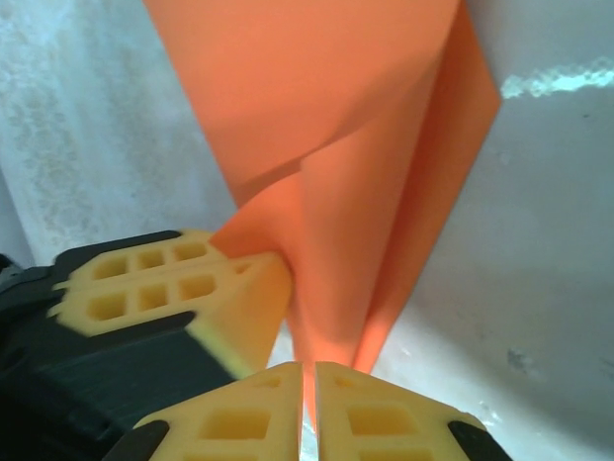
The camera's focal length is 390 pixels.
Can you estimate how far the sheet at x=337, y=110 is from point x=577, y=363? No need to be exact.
My estimate is 3 inches.
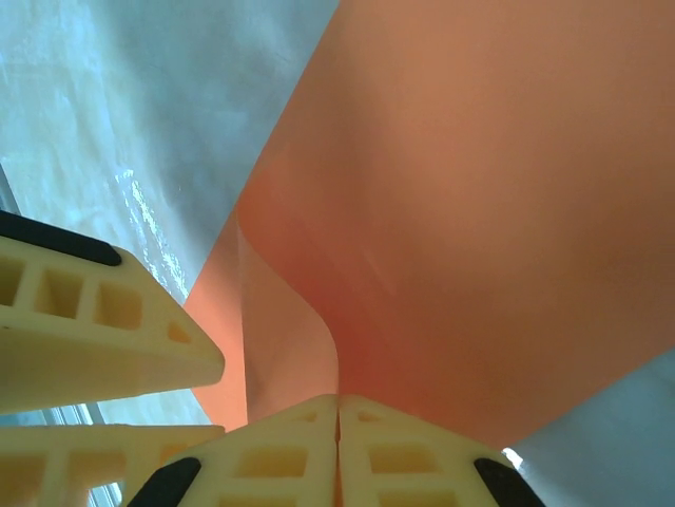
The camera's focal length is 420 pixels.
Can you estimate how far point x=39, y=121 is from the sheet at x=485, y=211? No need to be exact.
My estimate is 9 inches.
